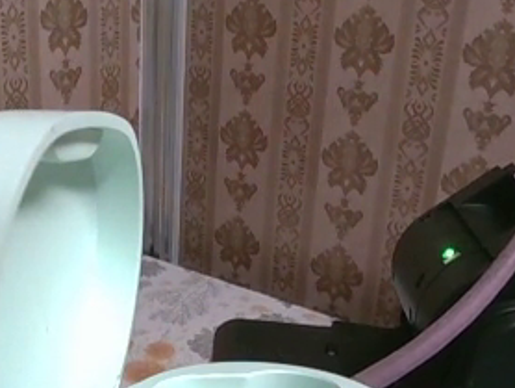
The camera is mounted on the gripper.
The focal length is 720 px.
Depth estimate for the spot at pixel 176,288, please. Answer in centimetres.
around 84.3 centimetres
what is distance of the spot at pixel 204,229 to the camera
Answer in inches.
around 37.7 inches
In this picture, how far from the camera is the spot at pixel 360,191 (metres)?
around 0.823 metres
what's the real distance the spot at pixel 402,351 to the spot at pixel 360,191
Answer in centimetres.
around 57.6 centimetres
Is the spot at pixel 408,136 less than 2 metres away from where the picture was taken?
yes
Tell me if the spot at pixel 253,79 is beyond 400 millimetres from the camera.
yes
